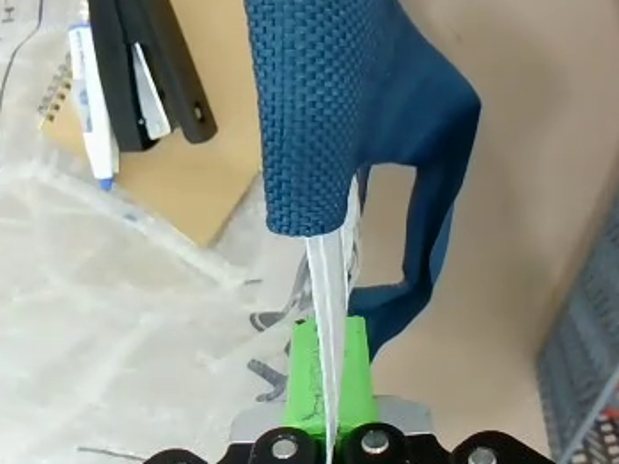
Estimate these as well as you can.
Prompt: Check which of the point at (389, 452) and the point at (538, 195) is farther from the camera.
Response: The point at (538, 195).

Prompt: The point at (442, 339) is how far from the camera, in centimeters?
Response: 41.4 cm.

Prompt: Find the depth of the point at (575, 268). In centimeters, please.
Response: 38.6 cm.

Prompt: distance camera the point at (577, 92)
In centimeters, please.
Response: 37.0 cm.

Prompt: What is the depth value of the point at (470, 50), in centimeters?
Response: 37.9 cm.

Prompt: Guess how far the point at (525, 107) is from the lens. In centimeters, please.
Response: 37.8 cm.

